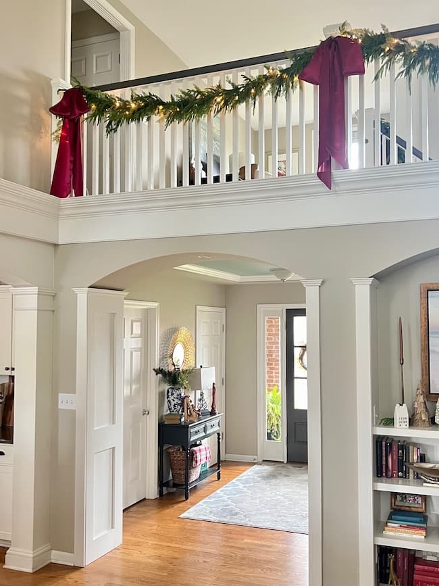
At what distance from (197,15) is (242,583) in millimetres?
4850

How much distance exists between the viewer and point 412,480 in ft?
11.5

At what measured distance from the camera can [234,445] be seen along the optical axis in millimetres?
7781

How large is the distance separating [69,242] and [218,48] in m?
3.03

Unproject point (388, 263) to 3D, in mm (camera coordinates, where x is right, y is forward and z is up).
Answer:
(1015, 3488, 178)

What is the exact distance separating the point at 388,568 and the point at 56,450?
2.42 meters

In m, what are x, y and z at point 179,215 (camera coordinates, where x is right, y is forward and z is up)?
(-0.28, 4.04, 0.54)

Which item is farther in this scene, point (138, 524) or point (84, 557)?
point (138, 524)

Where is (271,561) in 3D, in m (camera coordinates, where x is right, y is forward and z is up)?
(0.38, 4.27, -1.97)

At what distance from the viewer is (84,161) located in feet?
14.4

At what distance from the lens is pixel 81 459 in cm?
420

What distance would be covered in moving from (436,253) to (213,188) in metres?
1.48

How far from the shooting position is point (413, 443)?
12.0 ft

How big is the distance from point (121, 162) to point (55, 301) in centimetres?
149

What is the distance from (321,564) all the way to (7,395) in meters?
2.80

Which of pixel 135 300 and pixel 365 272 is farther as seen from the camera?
pixel 135 300

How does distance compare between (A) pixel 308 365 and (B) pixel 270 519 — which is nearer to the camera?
(A) pixel 308 365

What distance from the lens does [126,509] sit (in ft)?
18.1

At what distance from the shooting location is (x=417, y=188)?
3.42 metres

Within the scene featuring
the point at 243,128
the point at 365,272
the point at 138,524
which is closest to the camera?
the point at 365,272

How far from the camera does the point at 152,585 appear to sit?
3855mm

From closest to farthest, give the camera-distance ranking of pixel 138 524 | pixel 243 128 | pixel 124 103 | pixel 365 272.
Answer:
pixel 365 272, pixel 124 103, pixel 138 524, pixel 243 128

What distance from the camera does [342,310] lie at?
3.60m
